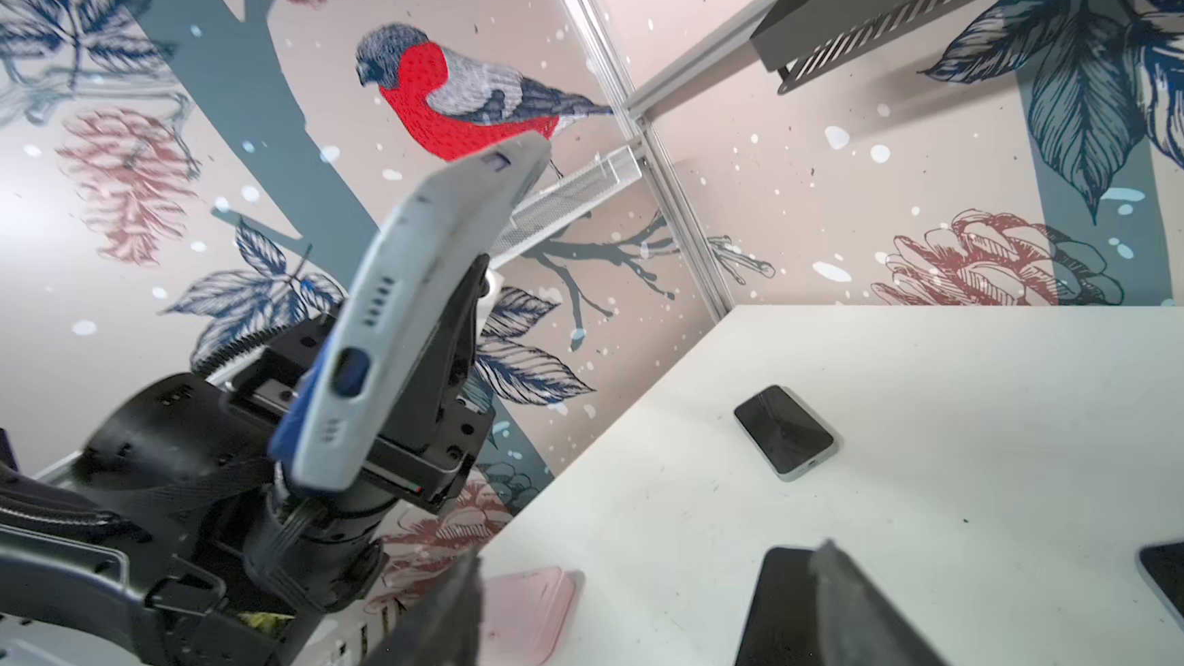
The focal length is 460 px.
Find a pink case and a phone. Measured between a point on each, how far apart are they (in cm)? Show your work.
Pink case: pixel (528, 598), depth ≈ 49.4 cm
Phone: pixel (792, 437), depth ≈ 53.0 cm
Difference across the image ≈ 33.2 cm
Depth difference = 53.0 - 49.4 = 3.6 cm
Distance = √(difference across the image² + depth difference²) = √(33.2² + 3.6²) = 33.4 cm
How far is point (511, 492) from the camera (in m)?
0.767
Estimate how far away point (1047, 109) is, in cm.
44.9
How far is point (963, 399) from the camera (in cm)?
46.8
